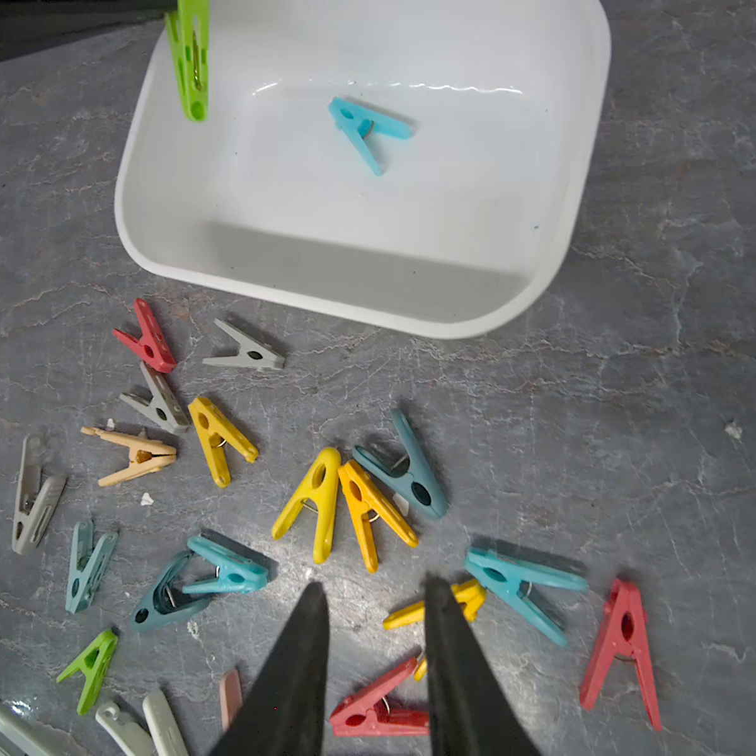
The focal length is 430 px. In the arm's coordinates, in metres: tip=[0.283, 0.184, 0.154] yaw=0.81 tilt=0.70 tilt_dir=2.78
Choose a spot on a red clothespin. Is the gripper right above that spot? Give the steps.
Red clothespin: at (625, 623)
Where the gripper would land: (452, 516)
Offset right in the image ≈ 0.078 m
Offset up in the image ≈ -0.040 m
Image right, in the arm's axes = (cos(yaw), sin(yaw)) = (cos(0.81), sin(0.81)) = (0.689, 0.724)
Image up, in the arm's axes = (-sin(yaw), cos(yaw)) = (-0.724, 0.689)
Move = offset right · image right + offset up · image up = 0.078 · (0.689, 0.724) + (-0.040) · (-0.724, 0.689) = (0.083, 0.029) m
Goal = tip + move = (0.283, 0.184) + (0.083, 0.029) = (0.366, 0.213) m
Length of the move = √(0.083² + 0.029²) = 0.088 m
Lined up (within 0.02 m)? 0.088 ≥ 0.02, so no
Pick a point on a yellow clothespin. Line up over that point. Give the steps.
Yellow clothespin: at (318, 486)
Where the gripper would land: (452, 516)
Offset right in the image ≈ -0.074 m
Offset up in the image ≈ 0.012 m
Image right, in the arm's axes = (cos(yaw), sin(yaw)) = (cos(0.81), sin(0.81)) = (0.689, 0.724)
Image up, in the arm's axes = (-sin(yaw), cos(yaw)) = (-0.724, 0.689)
Move = offset right · image right + offset up · image up = -0.074 · (0.689, 0.724) + 0.012 · (-0.724, 0.689) = (-0.060, -0.045) m
Goal = tip + move = (0.283, 0.184) + (-0.060, -0.045) = (0.223, 0.139) m
Length of the move = √((-0.060)² + (-0.045)²) = 0.075 m
Lined up to begin with (within 0.02 m)? 0.075 ≥ 0.02, so no
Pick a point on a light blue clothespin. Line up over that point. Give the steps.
Light blue clothespin: at (356, 119)
Where the gripper would land: (452, 516)
Offset right in the image ≈ -0.051 m
Offset up in the image ≈ 0.218 m
Image right, in the arm's axes = (cos(yaw), sin(yaw)) = (cos(0.81), sin(0.81)) = (0.689, 0.724)
Image up, in the arm's axes = (-sin(yaw), cos(yaw)) = (-0.724, 0.689)
Move = offset right · image right + offset up · image up = -0.051 · (0.689, 0.724) + 0.218 · (-0.724, 0.689) = (-0.193, 0.113) m
Goal = tip + move = (0.283, 0.184) + (-0.193, 0.113) = (0.090, 0.297) m
Length of the move = √((-0.193)² + 0.113²) = 0.224 m
Lined up to begin with (within 0.02 m)? 0.224 ≥ 0.02, so no
